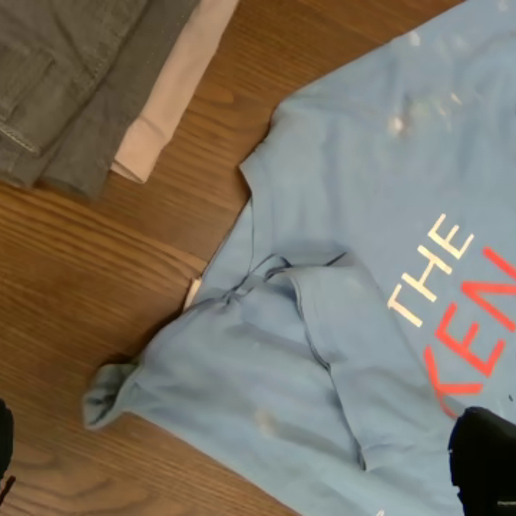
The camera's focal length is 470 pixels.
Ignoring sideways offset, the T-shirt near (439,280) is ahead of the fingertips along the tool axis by 24.5 cm.
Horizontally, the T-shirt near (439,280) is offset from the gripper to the right.
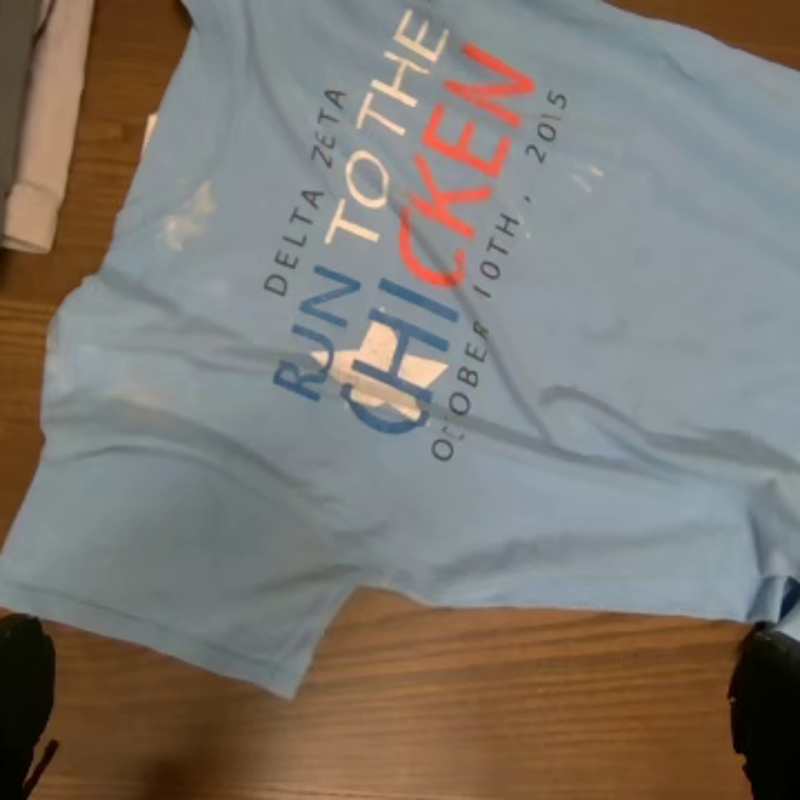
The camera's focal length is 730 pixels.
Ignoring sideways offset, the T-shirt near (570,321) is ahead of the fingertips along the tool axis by 38.7 cm.
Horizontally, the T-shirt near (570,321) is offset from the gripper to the right.
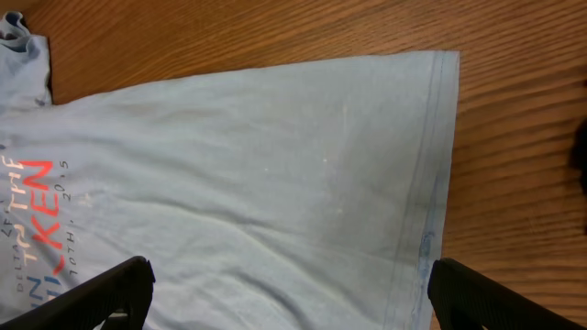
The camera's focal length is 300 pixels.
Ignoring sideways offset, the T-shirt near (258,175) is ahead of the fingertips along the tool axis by 17.6 cm.
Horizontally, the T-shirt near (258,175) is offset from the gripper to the left.
